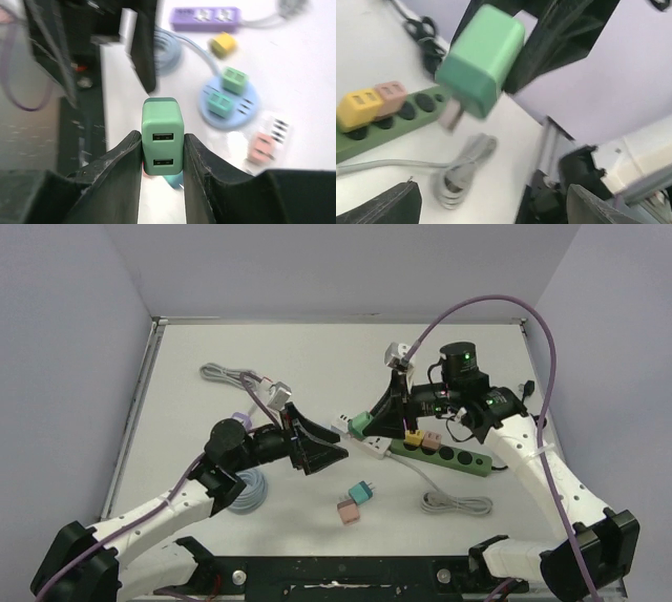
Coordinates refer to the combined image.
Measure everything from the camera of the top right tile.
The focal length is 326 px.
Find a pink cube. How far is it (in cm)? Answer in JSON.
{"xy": [389, 93], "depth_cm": 39.1}
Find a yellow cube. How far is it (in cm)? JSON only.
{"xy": [358, 108], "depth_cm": 34.9}
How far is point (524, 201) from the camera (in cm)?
55.7
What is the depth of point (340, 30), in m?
0.511
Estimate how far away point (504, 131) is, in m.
0.649
